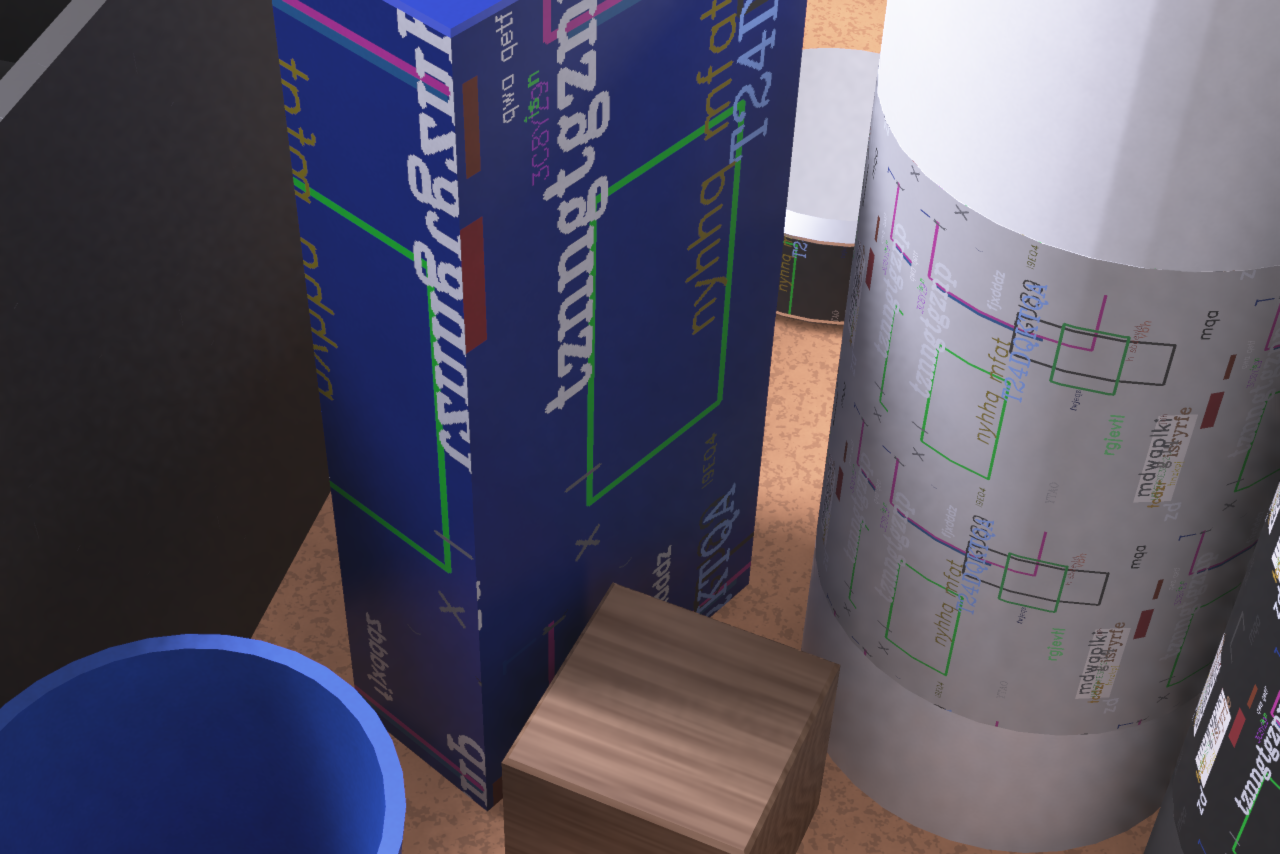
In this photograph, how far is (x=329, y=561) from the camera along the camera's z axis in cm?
45.5

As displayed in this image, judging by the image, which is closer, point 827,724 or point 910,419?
point 910,419

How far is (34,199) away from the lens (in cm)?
30.3

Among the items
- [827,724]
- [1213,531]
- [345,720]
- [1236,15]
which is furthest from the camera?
[827,724]

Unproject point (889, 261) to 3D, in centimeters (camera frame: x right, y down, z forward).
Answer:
(4.2, -2.8, 33.0)

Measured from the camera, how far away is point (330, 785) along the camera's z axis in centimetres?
32.4

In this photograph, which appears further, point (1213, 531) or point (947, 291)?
point (1213, 531)

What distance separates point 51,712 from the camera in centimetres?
31.1

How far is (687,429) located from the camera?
0.390m

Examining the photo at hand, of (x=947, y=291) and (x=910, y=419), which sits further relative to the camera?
(x=910, y=419)

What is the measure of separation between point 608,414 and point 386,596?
6.1 centimetres

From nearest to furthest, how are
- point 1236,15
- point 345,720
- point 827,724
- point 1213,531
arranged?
point 1236,15
point 345,720
point 1213,531
point 827,724

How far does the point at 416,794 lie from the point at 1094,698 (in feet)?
0.460

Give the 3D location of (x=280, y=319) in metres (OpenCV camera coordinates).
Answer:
(-0.076, -0.023, 0.415)

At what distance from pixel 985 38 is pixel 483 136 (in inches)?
2.94

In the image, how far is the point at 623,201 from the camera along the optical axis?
1.083 feet

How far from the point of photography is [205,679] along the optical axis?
0.320m

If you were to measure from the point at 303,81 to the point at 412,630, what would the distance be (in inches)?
4.81

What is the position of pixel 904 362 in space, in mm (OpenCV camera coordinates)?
(45, -11, 336)

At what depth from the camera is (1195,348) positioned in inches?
12.04

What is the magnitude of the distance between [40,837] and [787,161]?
177 mm

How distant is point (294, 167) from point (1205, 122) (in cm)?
14.4

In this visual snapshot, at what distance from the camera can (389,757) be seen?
0.301 metres
